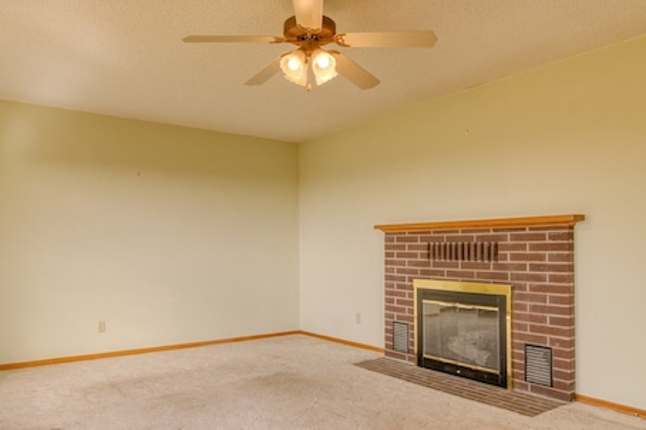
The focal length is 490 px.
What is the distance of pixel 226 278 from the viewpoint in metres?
5.66

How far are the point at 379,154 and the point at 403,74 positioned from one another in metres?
1.38

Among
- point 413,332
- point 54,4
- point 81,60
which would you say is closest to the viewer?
point 54,4

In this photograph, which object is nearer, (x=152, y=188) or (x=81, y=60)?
(x=81, y=60)

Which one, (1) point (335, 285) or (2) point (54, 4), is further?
(1) point (335, 285)

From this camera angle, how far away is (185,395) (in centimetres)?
354

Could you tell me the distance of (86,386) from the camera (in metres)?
3.78

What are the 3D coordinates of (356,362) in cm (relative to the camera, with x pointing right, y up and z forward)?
(32, -139, 455)

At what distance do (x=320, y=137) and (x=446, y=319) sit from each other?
279 centimetres

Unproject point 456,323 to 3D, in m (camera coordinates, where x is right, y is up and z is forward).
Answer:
(1.13, -0.93, 4.12)

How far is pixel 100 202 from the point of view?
194 inches

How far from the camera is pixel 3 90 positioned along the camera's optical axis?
4.23 metres

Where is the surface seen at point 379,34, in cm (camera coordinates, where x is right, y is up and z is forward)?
(26, 84, 234)

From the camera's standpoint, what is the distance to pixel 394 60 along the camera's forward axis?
11.6ft

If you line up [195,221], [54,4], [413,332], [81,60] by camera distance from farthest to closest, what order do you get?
[195,221]
[413,332]
[81,60]
[54,4]

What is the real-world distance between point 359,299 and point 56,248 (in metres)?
3.07

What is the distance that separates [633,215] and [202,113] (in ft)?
12.5

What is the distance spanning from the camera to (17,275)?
446 centimetres

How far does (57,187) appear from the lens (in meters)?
4.71

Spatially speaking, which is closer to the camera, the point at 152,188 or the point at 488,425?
the point at 488,425

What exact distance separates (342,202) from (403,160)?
40.5 inches

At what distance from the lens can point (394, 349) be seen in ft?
15.3

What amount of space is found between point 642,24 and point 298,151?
4045mm
